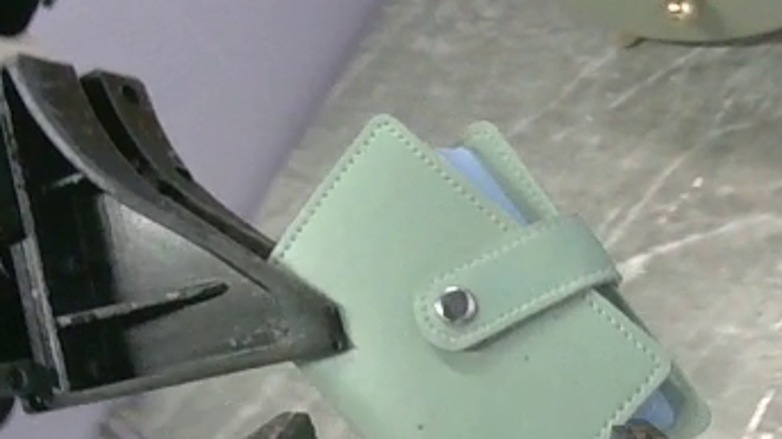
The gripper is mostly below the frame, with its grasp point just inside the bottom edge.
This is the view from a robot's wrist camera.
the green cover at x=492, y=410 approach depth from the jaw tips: 1.9 inches
